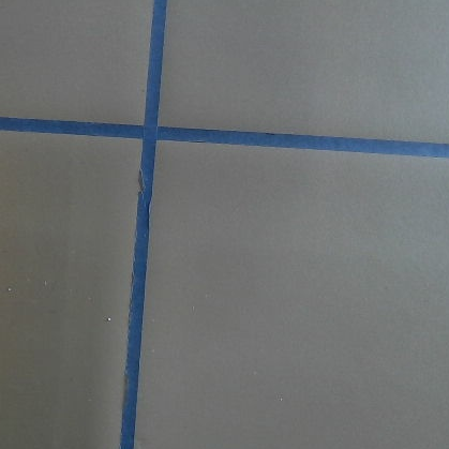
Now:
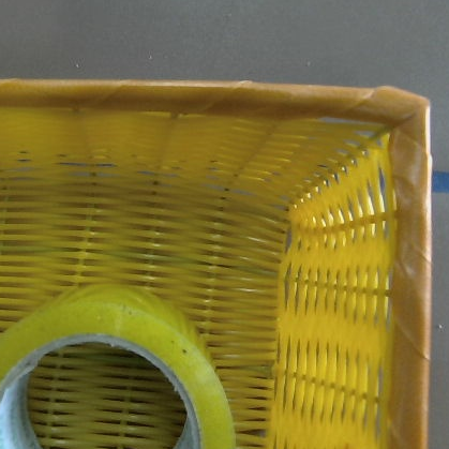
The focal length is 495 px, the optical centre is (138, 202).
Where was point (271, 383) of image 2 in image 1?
out of view
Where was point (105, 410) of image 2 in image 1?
out of view
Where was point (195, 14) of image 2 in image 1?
out of view
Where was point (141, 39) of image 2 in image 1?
out of view
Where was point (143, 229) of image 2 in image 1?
out of view
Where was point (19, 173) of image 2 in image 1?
out of view
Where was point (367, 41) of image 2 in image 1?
out of view
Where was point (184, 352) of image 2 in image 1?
out of view
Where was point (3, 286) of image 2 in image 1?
out of view
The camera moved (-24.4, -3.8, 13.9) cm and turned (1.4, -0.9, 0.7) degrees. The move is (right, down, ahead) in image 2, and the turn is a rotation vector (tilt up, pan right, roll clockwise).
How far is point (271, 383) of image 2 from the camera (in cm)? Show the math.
In image 1: out of view, so can't triangulate
Estimated depth ≈ 23.3 cm
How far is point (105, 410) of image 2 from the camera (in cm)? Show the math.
In image 1: out of view, so can't triangulate
Estimated depth ≈ 23.5 cm
